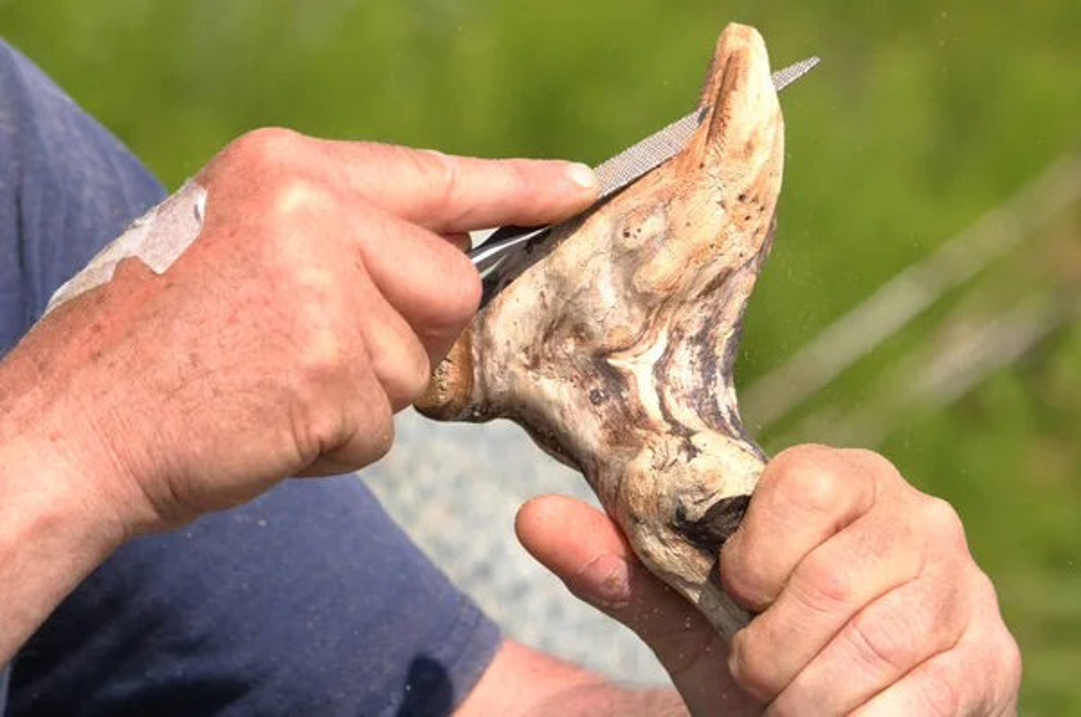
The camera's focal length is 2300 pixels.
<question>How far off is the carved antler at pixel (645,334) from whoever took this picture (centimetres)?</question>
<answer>71.1 centimetres.</answer>
